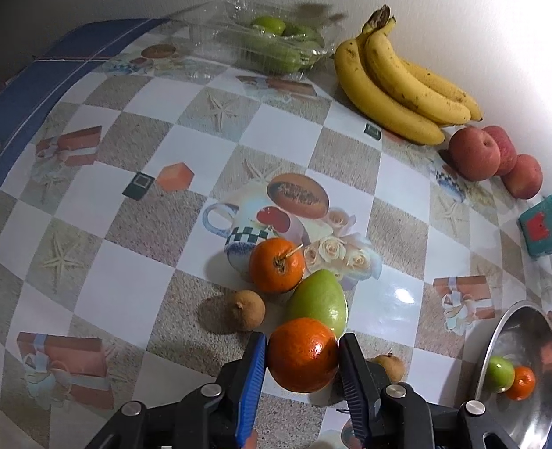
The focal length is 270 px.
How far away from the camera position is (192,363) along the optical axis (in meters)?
0.157

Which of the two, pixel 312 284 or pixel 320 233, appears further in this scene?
pixel 320 233

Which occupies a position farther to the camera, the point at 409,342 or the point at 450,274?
the point at 450,274

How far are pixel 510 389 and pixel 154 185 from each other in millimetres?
409

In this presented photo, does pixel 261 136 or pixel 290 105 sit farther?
pixel 290 105

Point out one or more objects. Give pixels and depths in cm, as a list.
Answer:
- loose green fruit (319, 300): 15.8 cm
- tablecloth (129, 285): 17.2 cm

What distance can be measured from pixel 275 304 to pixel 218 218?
7.8cm

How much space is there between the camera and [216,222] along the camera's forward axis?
204mm

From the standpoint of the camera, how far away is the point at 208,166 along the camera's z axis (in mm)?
225

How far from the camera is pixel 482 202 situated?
287 millimetres

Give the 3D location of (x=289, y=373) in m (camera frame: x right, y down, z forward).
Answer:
(0.005, 0.064, 0.103)

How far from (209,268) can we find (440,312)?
20.7 cm

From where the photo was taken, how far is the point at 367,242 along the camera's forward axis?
0.222m

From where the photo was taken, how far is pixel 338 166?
0.817 feet

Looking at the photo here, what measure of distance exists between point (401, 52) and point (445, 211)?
253 millimetres

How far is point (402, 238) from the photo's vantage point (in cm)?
23.1

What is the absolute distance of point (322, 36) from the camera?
0.977ft

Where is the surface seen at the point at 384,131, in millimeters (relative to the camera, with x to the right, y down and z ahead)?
(128, -117, 296)
